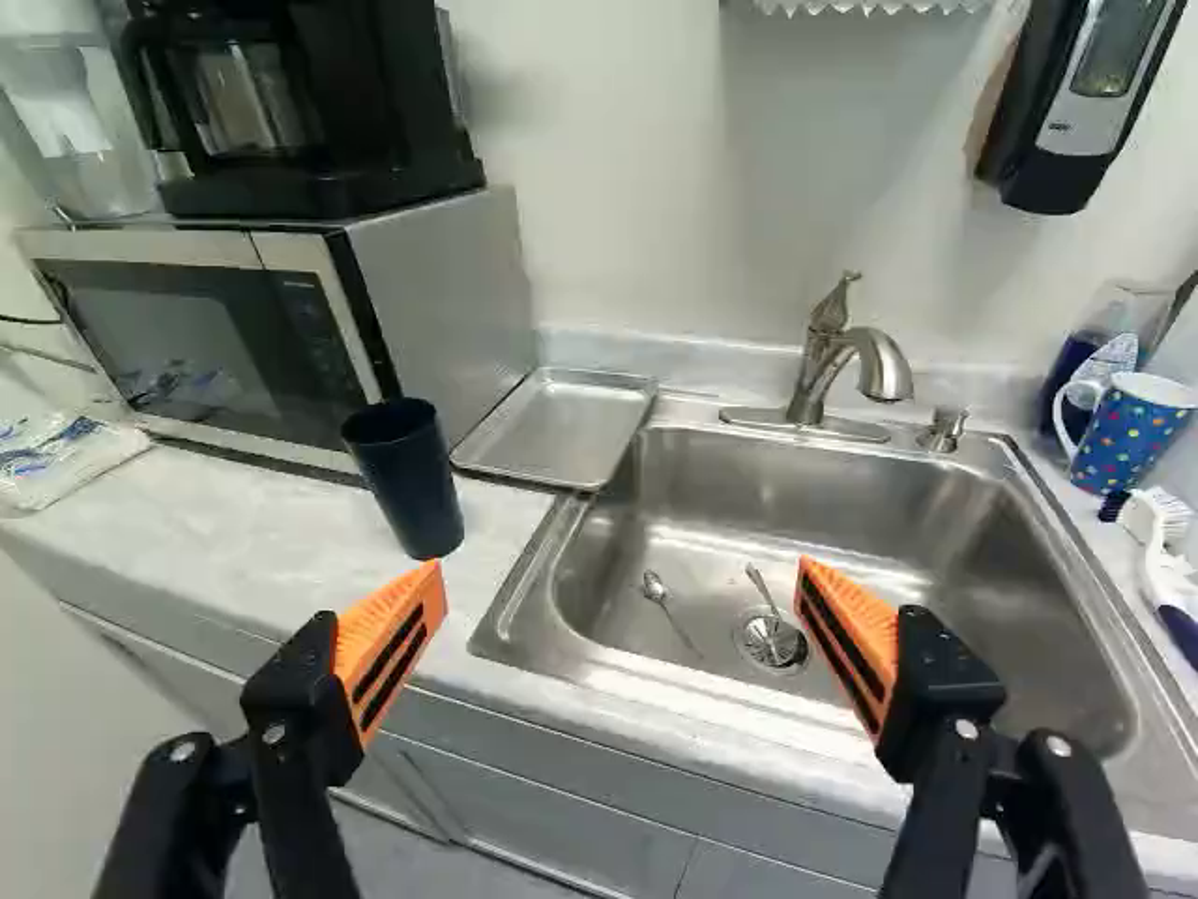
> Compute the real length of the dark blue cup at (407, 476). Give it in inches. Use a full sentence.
The true length of the dark blue cup at (407, 476), not its pixel size, is 7.1 in.
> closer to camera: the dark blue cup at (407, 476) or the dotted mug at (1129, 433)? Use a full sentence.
Between the dark blue cup at (407, 476) and the dotted mug at (1129, 433), the one more in the foreground is the dark blue cup.
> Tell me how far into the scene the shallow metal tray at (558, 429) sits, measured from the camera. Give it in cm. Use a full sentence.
The camera sees the shallow metal tray at (558, 429) at a depth of 72.3 cm.
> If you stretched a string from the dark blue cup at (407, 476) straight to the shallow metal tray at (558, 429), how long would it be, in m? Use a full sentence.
The distance from the dark blue cup at (407, 476) to the shallow metal tray at (558, 429) is 0.316 m.
